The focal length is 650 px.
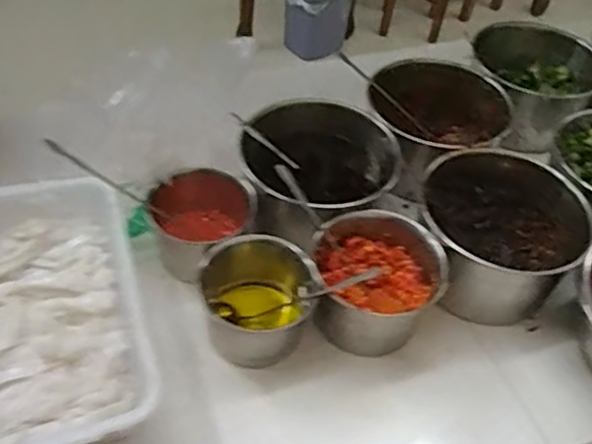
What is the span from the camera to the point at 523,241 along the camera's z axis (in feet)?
2.923

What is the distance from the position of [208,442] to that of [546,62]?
0.860 meters

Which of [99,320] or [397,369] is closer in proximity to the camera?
[99,320]

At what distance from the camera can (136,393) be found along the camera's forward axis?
667 mm

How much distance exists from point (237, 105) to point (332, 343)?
0.340 m

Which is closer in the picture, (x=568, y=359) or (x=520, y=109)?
(x=568, y=359)

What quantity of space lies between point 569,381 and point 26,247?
0.683m

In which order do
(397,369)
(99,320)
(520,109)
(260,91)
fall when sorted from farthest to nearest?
1. (520,109)
2. (260,91)
3. (397,369)
4. (99,320)

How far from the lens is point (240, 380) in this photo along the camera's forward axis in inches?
29.68

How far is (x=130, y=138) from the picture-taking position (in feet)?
2.678

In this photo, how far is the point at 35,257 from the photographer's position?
788 millimetres

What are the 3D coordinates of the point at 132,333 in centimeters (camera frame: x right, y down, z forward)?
(-17.8, 12.2, 70.2)

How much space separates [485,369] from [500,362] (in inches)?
0.90

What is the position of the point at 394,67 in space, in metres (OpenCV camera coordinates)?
(0.158, -0.249, 1.043)

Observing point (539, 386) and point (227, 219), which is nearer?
point (539, 386)

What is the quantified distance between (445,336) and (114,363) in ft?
1.356

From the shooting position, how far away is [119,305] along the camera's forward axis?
72.0 cm

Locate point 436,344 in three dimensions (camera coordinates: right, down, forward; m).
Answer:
(0.178, 0.155, 0.827)

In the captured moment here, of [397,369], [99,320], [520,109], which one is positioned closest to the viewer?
[99,320]

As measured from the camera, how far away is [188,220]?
882 mm

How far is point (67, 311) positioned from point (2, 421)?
5.86 inches

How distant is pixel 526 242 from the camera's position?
88.7cm

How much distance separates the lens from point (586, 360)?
2.674 ft
